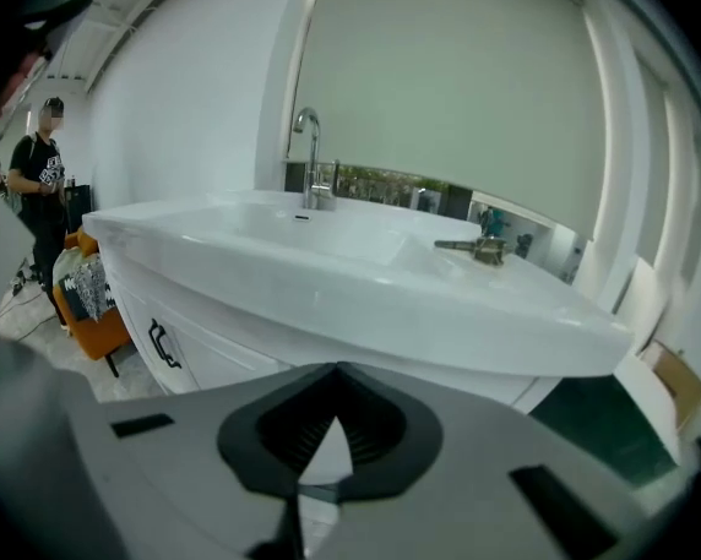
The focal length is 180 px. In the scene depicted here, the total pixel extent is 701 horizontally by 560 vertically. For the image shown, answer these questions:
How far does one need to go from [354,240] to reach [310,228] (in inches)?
4.80

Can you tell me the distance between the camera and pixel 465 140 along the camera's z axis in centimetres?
52.9

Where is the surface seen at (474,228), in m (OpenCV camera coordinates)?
(0.372, -0.149, 0.486)

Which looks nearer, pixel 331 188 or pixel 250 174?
pixel 331 188

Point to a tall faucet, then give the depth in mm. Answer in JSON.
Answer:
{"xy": [314, 184], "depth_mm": 472}

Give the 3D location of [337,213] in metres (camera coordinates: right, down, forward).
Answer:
(-0.035, -0.183, 0.492)

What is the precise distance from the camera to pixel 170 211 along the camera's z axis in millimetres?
349

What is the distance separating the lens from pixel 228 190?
1.916 ft

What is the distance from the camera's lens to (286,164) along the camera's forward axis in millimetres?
708

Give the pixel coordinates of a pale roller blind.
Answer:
(458, 76)

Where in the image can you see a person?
(41,185)

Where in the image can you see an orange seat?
[98,327]

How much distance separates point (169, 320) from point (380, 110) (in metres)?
0.882

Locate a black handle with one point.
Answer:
(162,343)

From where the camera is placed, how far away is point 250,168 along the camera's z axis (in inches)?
21.30

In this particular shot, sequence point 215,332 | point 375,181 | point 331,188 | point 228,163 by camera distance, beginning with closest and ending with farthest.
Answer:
point 215,332, point 331,188, point 228,163, point 375,181

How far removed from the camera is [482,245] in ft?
0.947

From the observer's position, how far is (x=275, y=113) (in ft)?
1.709

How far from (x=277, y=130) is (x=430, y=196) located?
77.6cm

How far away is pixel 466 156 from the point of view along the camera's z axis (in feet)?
1.816

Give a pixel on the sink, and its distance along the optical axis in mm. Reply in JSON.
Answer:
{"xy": [349, 238], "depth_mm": 462}

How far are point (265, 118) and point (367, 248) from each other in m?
0.605

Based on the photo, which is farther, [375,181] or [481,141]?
[375,181]
